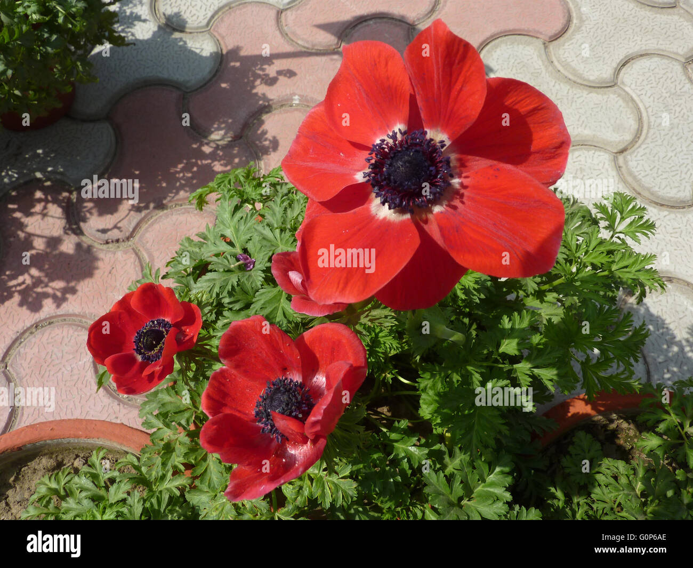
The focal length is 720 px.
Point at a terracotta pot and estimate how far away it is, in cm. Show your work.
Position in the image: (588, 410)
Edge pixels: (540, 440), (651, 395)
Apparent span = √((651 − 540)² + (440 − 395)²) = 120 px
Real span ≈ 7.5 cm
Distance = focal length × real span ÷ apparent span = 720 × 7.5 ÷ 120 = 45.0 cm
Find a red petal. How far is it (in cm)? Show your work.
Position in the image: (501, 223)
Edge pixels: (436, 212), (562, 233)
Apparent span = √((562 − 436)² + (233 − 212)²) = 128 px
Real span ≈ 5.0 cm
Distance = focal length × real span ÷ apparent span = 720 × 5.0 ÷ 128 = 28.1 cm
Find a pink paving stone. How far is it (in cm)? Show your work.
Position in the image: (156, 161)
Edge pixels: (87, 233), (187, 127)
Apparent span = √((187 − 87)² + (233 − 127)²) = 146 px
Real span ≈ 12.7 cm
Distance = focal length × real span ÷ apparent span = 720 × 12.7 ÷ 146 = 62.6 cm
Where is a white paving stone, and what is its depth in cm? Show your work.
Position in the image: (568, 95)
Edge pixels: (491, 42), (632, 138)
Apparent span = √((632 − 491)² + (138 − 42)²) = 171 px
Real span ≈ 15.1 cm
Distance = focal length × real span ÷ apparent span = 720 × 15.1 ÷ 171 = 63.6 cm
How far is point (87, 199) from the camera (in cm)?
61.4
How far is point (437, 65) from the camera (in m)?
0.286
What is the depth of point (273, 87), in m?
0.653
